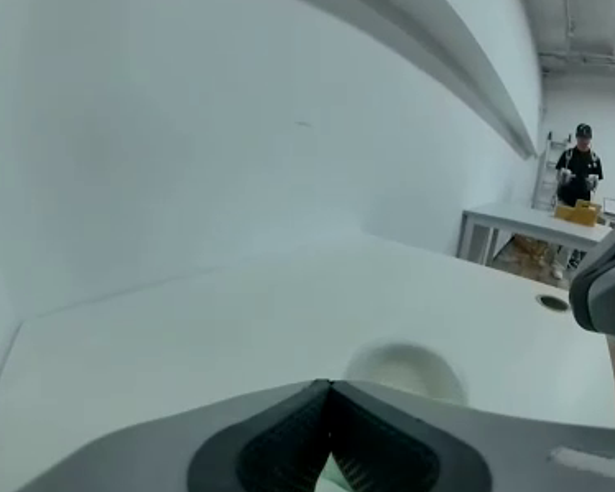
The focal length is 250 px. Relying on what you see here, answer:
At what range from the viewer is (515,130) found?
6.105 ft

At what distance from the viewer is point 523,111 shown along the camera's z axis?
1.47 m

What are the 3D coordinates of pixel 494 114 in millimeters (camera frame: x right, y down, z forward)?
(1305, -961, 1387)

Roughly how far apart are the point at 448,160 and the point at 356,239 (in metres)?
0.72

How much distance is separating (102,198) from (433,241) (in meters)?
1.18

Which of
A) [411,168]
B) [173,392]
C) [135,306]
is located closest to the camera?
[173,392]

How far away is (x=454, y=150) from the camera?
3.408 ft

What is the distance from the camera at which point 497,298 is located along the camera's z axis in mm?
334

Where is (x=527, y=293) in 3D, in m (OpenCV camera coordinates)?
(0.383, 0.080, 0.338)

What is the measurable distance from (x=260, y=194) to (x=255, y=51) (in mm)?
281

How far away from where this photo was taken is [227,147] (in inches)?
16.87

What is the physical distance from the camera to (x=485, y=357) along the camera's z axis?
21.9cm

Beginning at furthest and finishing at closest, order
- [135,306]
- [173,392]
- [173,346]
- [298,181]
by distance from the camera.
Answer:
1. [298,181]
2. [135,306]
3. [173,346]
4. [173,392]

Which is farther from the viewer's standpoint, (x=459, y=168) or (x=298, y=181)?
(x=459, y=168)

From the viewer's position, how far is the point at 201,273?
444 millimetres

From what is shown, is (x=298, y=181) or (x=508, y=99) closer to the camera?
(x=298, y=181)

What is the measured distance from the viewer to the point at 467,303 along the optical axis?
0.33m

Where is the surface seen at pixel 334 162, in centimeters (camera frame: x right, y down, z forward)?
(6.5, -20.7, 59.4)

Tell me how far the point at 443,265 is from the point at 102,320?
1.991 feet

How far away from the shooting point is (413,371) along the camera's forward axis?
0.438 ft

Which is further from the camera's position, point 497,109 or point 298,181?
point 497,109

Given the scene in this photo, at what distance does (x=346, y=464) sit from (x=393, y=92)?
853 mm

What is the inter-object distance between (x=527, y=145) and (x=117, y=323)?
13.183ft
